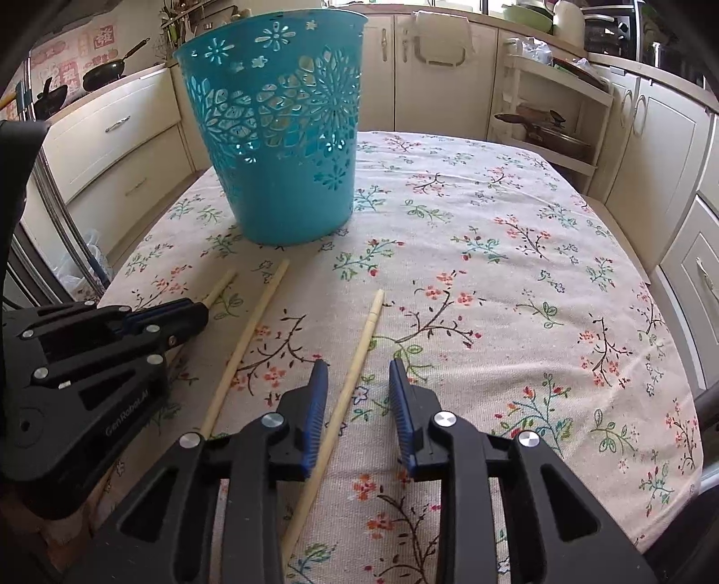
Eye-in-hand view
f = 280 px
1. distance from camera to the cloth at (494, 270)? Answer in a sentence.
The cloth at (494, 270) appears at a camera distance of 169 millimeters.
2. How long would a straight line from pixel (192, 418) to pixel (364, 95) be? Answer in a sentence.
Pixel (192, 418) and pixel (364, 95) sit about 1161 millimeters from each other.
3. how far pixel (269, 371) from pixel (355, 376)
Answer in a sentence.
The 3D distance between pixel (269, 371) and pixel (355, 376) comes to 43 millimeters.
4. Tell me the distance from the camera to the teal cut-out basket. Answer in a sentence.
The range from the camera to the teal cut-out basket is 127 millimeters.
